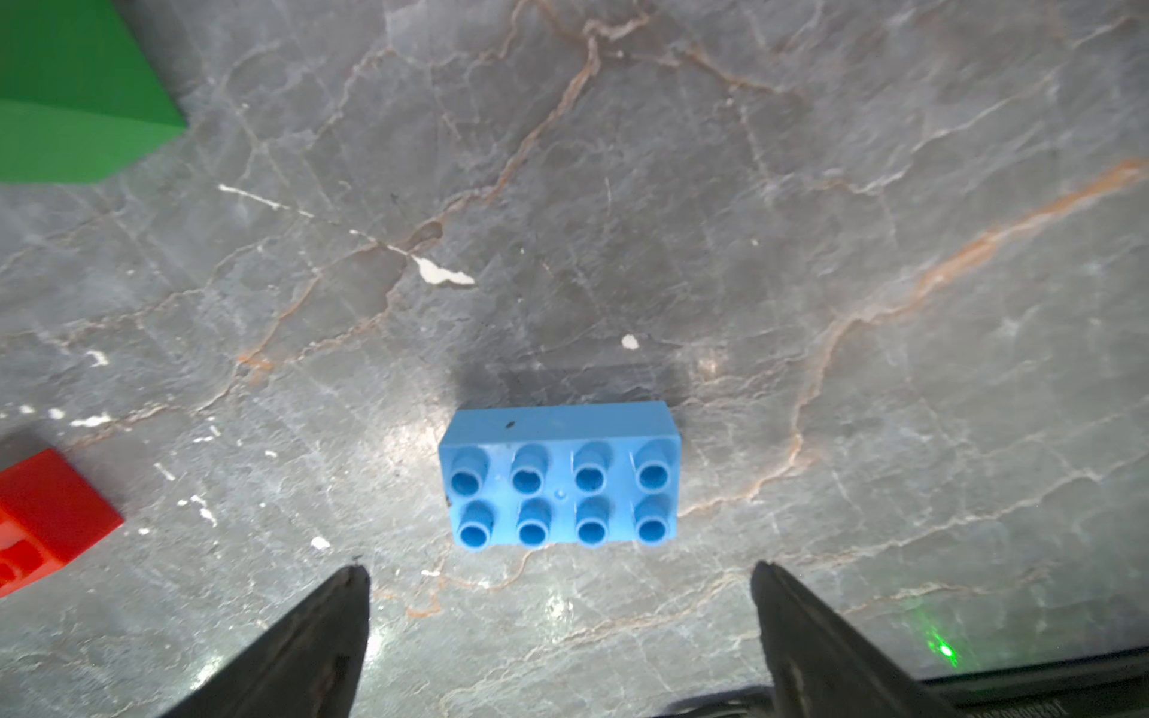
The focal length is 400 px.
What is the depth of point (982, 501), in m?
0.129
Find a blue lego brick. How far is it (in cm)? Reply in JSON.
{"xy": [552, 474], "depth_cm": 10.4}
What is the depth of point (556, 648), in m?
0.157
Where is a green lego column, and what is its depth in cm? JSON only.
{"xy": [90, 113], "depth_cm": 7.8}
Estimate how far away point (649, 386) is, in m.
0.119
